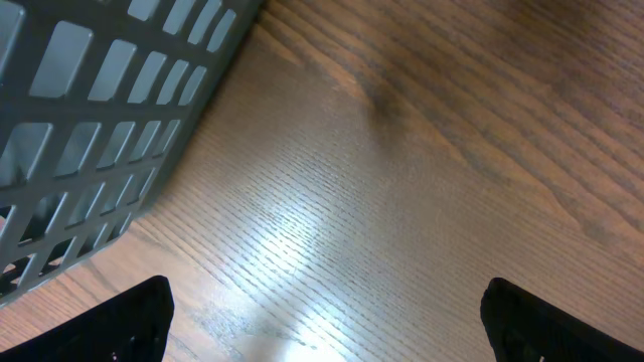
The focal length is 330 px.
Q: Can you tell how far the spot at [591, 98] is from the camera? Use cm. Use a full sentence.
A: The spot at [591, 98] has a depth from the camera of 20.5 cm.
Q: Need depth of the spot at [186, 239] from the camera. Use cm. Use a full sentence.
A: From where the picture was taken, the spot at [186, 239] is about 26.5 cm away.
Q: Given the spot at [451, 189] and the spot at [115, 343], return the one closer to the camera. Use a full sentence.
A: Between the spot at [115, 343] and the spot at [451, 189], the nearer to the camera turns out to be the spot at [115, 343].
Q: I'd like the distance from the camera to the spot at [84, 305]. Use cm. Use a full sentence.
A: From the look of it, the spot at [84, 305] is 29.1 cm from the camera.
Q: checking depth order, the spot at [247, 258] or the spot at [471, 113] nearer the camera? Use a full sentence.
A: Of the spot at [247, 258] and the spot at [471, 113], the camera is closer to the spot at [471, 113].
